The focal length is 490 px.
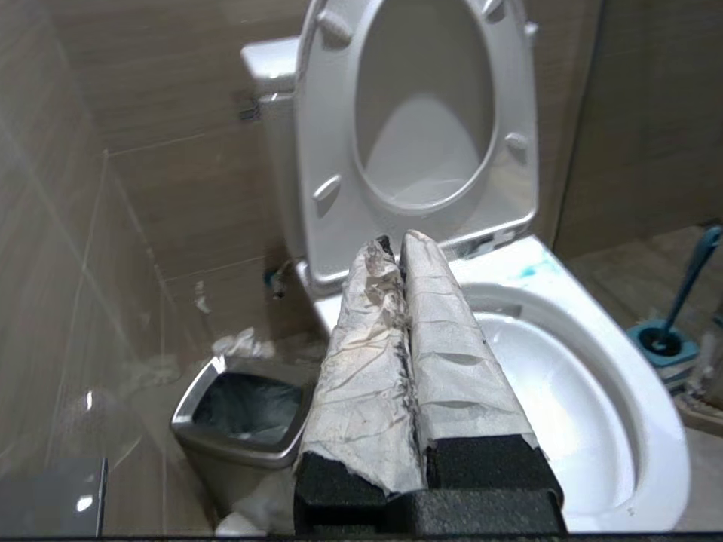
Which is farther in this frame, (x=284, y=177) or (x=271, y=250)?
(x=271, y=250)

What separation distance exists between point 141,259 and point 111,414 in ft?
1.433

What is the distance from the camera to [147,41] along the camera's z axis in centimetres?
80.7

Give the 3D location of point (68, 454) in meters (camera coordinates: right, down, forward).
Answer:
(-0.284, 0.178, 0.465)

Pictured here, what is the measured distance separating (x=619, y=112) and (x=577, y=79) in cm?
11.2

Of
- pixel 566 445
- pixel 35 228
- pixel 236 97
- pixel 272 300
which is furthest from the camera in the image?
pixel 272 300

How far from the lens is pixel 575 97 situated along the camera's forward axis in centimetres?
108.3

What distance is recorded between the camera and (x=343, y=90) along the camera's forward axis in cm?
64.2

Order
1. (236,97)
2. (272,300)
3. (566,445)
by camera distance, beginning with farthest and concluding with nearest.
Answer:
(272,300) → (236,97) → (566,445)

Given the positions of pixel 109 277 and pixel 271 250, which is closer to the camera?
pixel 109 277

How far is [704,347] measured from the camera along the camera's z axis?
93.1cm

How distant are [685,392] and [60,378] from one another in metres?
1.080

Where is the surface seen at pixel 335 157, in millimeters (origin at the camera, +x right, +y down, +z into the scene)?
(-35, -157, 680)

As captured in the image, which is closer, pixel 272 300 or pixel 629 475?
pixel 629 475

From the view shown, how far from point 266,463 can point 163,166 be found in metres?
0.589

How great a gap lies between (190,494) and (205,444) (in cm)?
16.7

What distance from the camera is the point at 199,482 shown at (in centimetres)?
92.2

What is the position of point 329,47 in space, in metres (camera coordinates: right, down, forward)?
(-0.041, -0.281, 0.617)

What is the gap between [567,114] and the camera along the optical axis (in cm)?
109.9

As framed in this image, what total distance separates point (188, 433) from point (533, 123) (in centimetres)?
72.7

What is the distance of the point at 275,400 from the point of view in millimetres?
884

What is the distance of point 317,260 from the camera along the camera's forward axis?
2.453ft

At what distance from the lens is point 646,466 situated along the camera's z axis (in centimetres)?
54.4
